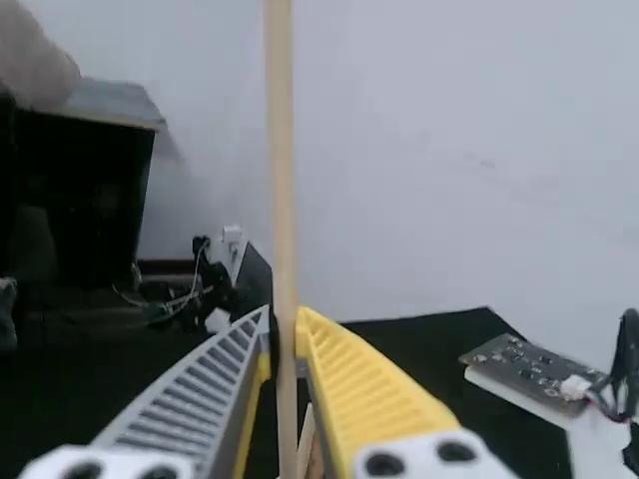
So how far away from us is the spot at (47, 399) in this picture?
385 mm.
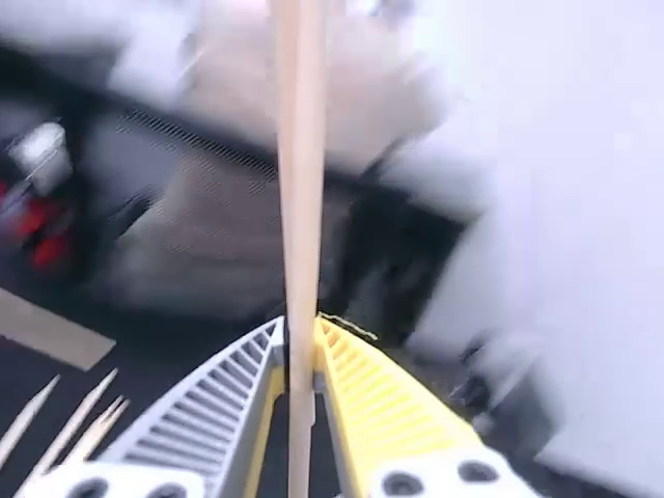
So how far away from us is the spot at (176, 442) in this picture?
82 mm.
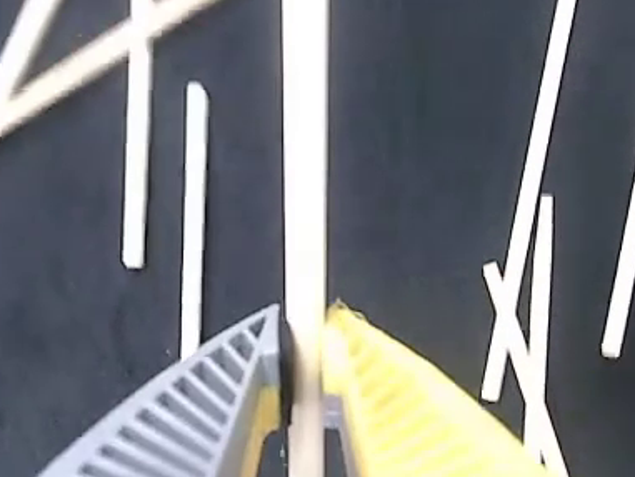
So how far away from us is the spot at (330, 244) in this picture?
252 mm.
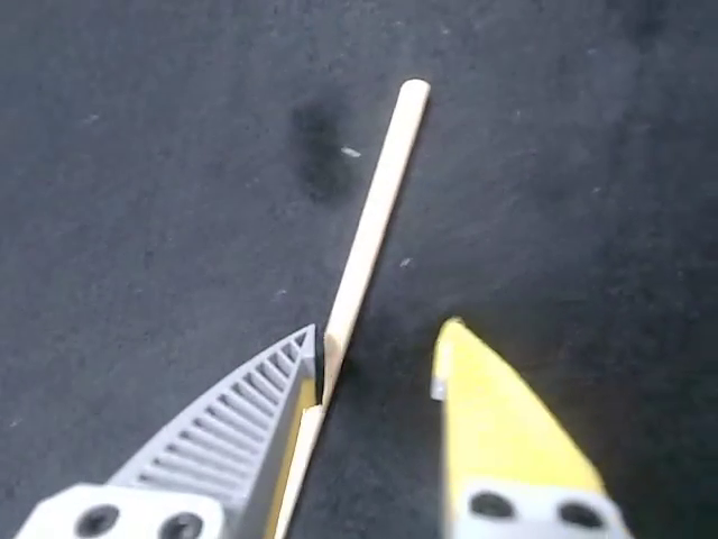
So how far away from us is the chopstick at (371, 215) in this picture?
115 mm.
